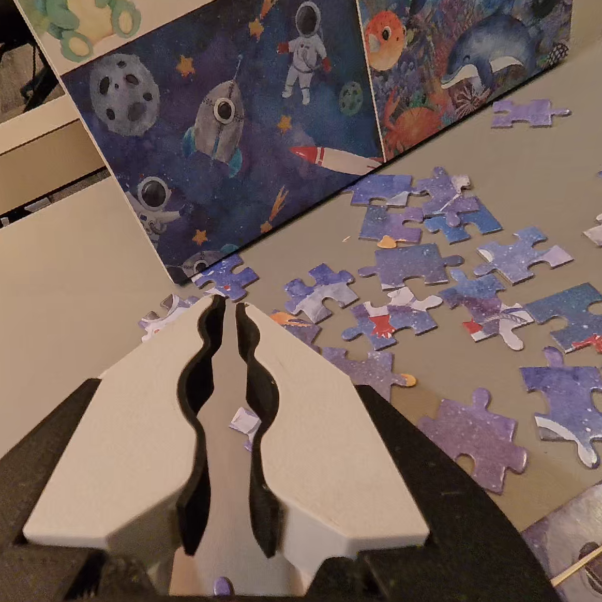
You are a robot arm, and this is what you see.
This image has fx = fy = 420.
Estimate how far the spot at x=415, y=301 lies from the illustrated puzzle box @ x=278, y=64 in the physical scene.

136 millimetres

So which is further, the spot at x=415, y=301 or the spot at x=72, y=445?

the spot at x=415, y=301

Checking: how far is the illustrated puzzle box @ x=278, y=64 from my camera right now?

223 millimetres

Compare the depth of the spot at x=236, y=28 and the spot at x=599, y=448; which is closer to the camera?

the spot at x=599, y=448

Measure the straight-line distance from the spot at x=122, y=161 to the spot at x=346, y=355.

140 millimetres

